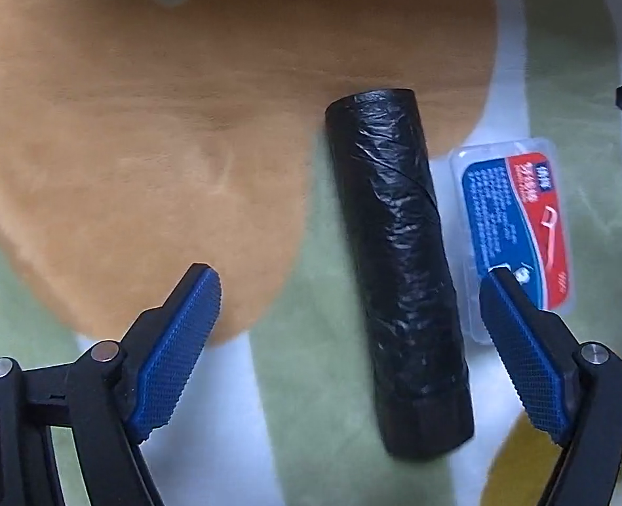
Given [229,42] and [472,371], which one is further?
[472,371]

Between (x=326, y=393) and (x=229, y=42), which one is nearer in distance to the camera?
(x=229, y=42)

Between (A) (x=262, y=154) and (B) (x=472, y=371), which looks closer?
(A) (x=262, y=154)

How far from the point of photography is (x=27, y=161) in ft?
0.397

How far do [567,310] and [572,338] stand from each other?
11.5 cm

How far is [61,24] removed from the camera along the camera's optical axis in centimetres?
11.6

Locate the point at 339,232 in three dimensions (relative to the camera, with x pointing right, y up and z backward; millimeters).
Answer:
(11, 8, -151)

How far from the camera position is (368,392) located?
0.156m

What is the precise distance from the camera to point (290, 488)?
0.147 m

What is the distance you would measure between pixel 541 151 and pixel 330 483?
16.3 cm

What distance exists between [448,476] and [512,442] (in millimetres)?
35

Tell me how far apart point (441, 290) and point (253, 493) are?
0.113 meters

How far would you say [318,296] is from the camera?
0.497 feet

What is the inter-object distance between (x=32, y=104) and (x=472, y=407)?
0.218 metres

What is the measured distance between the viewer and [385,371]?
148 mm

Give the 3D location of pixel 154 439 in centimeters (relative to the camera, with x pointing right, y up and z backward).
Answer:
(-6.1, -7.5, -13.9)

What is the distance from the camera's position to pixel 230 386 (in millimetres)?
146

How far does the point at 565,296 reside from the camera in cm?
14.7

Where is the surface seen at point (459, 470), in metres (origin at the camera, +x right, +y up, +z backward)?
(0.063, -0.104, -0.159)

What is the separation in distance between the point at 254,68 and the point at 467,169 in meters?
0.088

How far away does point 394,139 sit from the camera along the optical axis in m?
0.135
